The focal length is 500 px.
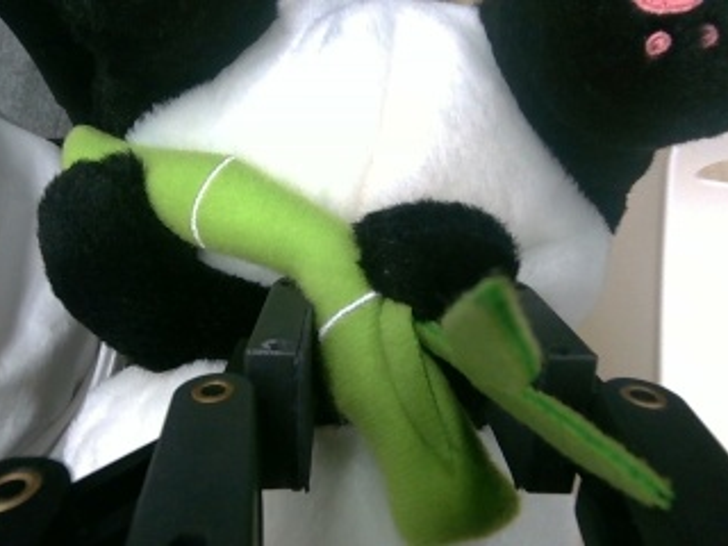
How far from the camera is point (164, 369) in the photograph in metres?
0.114

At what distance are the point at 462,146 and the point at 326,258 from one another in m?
0.033

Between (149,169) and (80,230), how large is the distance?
0.055 ft

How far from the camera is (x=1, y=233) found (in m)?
0.338

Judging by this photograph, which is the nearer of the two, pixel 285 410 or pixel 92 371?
pixel 285 410

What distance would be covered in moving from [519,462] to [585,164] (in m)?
0.058

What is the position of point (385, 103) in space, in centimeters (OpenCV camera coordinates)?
(0.4, -3.2, 9.3)

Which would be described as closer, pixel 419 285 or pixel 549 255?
pixel 419 285

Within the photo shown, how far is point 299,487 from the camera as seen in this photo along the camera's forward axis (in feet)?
0.250

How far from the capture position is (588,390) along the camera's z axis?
71 millimetres

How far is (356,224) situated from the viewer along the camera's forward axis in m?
0.090

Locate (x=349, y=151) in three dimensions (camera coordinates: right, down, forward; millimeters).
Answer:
(-3, -23, 92)

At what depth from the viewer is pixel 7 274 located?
332 millimetres

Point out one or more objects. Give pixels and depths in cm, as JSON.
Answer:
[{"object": "bamboo stalk", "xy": [321, 251], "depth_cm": 8.6}]

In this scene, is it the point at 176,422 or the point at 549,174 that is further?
the point at 549,174

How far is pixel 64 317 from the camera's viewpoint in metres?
0.347

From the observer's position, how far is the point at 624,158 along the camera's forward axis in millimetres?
97

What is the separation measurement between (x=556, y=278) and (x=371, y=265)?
4.6 cm
